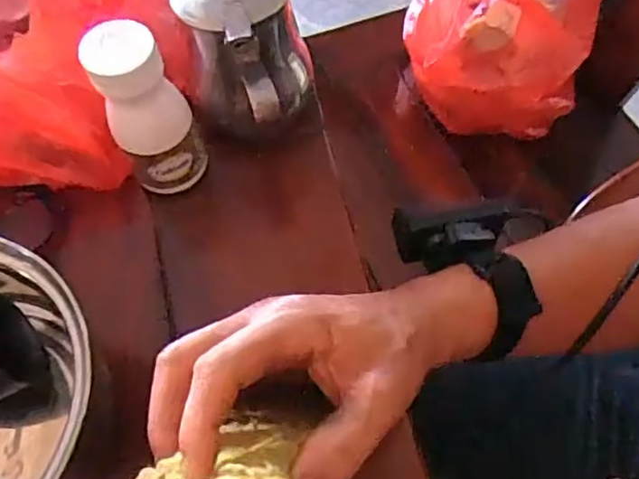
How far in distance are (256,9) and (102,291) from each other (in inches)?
8.41

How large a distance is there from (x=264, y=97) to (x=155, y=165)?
8.4cm

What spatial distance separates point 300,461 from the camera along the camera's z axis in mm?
260

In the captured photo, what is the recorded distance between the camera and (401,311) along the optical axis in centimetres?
32.5

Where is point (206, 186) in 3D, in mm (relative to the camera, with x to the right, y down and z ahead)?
(-81, -38, 465)

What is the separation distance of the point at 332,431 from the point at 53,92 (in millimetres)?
284

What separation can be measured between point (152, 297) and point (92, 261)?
0.046m

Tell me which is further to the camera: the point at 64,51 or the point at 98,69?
the point at 64,51

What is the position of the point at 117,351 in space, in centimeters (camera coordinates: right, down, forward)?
(-13.7, 7.7, 43.7)

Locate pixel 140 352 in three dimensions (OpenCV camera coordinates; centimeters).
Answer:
(-12.3, 7.9, 44.2)

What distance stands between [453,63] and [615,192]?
0.270 meters

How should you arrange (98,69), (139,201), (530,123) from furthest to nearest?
(530,123), (139,201), (98,69)

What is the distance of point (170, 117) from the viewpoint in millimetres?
391

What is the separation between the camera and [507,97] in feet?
2.245

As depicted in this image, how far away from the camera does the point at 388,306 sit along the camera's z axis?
32.4cm

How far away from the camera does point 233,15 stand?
360 millimetres

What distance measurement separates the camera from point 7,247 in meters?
0.316

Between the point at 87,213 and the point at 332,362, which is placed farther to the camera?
the point at 87,213

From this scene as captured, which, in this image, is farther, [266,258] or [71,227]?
[266,258]

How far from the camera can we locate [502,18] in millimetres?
667

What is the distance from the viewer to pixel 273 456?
0.271m

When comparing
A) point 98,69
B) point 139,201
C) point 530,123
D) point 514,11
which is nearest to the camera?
point 98,69

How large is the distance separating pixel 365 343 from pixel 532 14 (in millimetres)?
501
